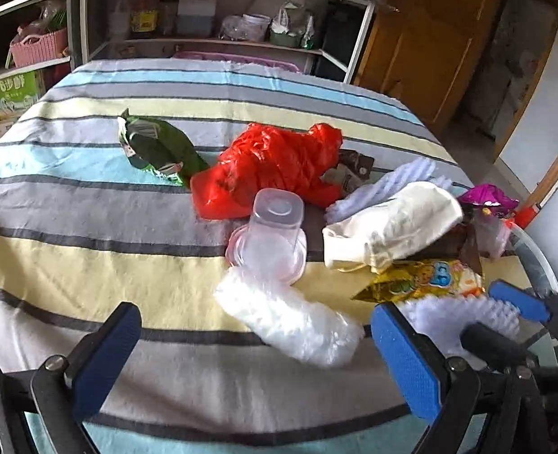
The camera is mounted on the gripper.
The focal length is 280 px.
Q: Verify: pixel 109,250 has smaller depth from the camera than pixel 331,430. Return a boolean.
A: False
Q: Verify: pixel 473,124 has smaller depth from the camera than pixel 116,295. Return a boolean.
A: False
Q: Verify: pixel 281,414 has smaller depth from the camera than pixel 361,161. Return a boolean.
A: True
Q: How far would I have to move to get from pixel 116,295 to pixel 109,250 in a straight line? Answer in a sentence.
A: Taking depth into account, pixel 116,295 and pixel 109,250 are 30 mm apart.
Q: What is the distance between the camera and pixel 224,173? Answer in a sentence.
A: Relative to the camera, pixel 224,173 sits at a depth of 142 mm.
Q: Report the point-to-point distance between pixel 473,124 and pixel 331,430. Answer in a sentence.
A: The 3D distance between pixel 473,124 and pixel 331,430 comes to 3515 mm.
